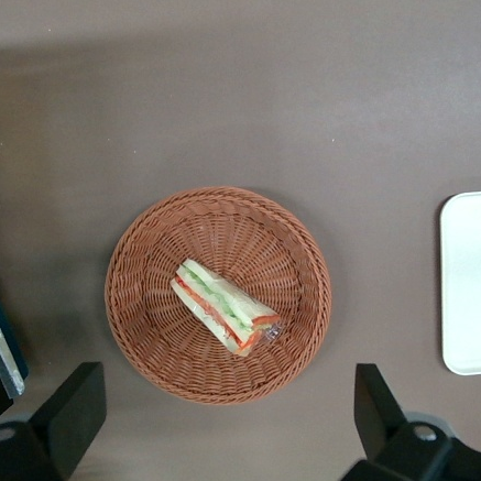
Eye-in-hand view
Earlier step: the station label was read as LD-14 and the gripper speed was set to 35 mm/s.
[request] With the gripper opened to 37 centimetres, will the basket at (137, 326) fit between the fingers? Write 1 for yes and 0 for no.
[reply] 1
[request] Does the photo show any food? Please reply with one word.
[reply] Yes
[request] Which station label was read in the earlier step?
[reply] The station label was read as LD-14.
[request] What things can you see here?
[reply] There is a wicker basket with a sandwich in it, a white object with rounded corners at the right, a partly visible blue and white item at the left, and two black gripper fingers on a grey surface.
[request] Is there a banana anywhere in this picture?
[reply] No, there isn't one.
